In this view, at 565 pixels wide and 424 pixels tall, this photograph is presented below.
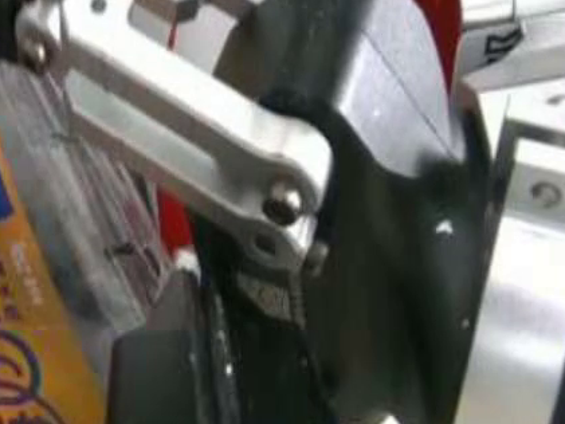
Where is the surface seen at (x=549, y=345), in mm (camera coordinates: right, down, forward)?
(38, 15, 103)

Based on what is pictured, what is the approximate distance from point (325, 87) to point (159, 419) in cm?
4.4

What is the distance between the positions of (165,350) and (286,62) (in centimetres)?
4.4

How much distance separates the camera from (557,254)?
0.10m

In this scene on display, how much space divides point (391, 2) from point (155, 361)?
5.6 cm

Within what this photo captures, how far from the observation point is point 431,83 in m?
0.10

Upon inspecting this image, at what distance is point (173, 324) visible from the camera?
12.0cm

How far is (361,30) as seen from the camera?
0.09m

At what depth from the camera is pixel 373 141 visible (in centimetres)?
9.2

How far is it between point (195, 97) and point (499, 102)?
0.05m

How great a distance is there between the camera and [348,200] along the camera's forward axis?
0.10 metres

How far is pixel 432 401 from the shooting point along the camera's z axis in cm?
11.1

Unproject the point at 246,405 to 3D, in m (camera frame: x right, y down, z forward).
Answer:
(-0.006, 0.022, 0.100)

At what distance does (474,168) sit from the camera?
0.11 m

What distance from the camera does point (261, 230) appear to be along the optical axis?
0.10 m

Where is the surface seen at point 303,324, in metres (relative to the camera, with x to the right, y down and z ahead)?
(0.003, 0.015, 0.116)

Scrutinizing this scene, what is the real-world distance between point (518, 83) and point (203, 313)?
60 millimetres
